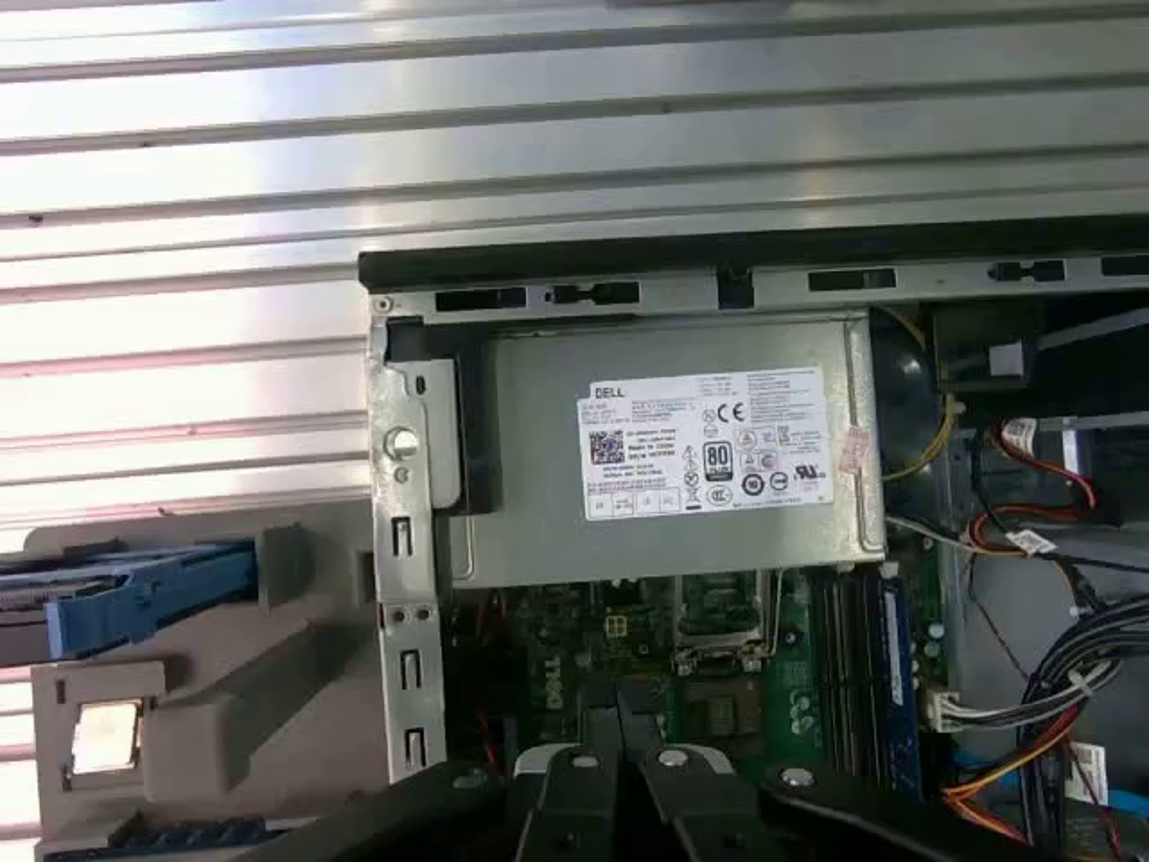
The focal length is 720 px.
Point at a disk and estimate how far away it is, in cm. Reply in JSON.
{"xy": [153, 591], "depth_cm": 24.9}
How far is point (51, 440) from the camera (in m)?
0.375
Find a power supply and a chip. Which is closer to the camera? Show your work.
Power supply: pixel (681, 449), depth ≈ 22.0 cm
Chip: pixel (106, 740), depth ≈ 35.0 cm
Comparison: 22.0 < 35.0
Closer: power supply
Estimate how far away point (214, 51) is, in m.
0.385
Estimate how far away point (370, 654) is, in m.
0.366
